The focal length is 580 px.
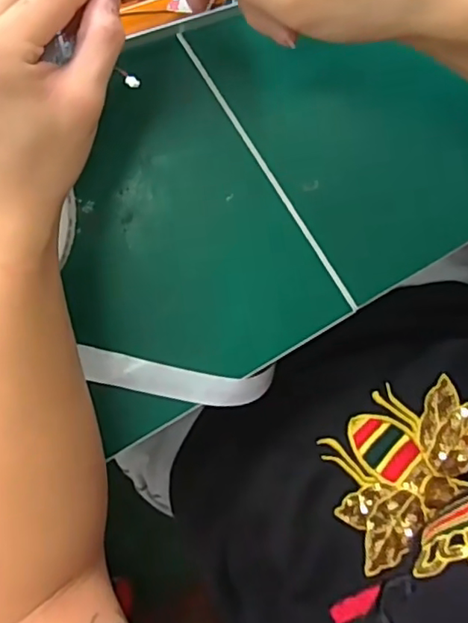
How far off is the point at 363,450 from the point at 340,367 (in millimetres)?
59

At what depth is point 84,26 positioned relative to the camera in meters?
0.225

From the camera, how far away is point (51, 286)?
0.912ft

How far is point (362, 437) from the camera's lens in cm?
36.9

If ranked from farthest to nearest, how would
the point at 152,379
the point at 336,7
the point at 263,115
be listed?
the point at 152,379 > the point at 263,115 > the point at 336,7

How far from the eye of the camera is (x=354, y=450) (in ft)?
1.209

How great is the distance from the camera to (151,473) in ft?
1.648

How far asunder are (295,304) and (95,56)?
0.603 ft

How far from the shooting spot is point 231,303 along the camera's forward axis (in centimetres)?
34.7

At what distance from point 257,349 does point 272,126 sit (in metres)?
0.129

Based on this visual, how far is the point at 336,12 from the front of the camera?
217 millimetres

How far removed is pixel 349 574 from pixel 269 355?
0.418 feet

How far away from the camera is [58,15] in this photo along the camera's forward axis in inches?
8.35

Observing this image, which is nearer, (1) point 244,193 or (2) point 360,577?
(1) point 244,193

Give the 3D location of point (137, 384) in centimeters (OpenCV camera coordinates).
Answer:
(-5.7, 4.0, 35.3)

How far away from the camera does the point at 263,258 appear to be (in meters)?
0.342

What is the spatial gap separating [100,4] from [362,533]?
31.7 centimetres

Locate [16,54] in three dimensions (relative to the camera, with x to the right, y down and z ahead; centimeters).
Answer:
(-8.3, -9.8, 20.3)

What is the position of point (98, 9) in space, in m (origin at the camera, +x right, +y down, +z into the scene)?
(-0.057, -0.127, 0.223)

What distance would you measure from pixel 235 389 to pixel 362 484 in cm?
8.8

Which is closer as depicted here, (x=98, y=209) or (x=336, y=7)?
(x=336, y=7)

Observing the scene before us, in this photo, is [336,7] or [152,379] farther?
[152,379]

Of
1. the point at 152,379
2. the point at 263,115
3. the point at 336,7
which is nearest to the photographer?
the point at 336,7
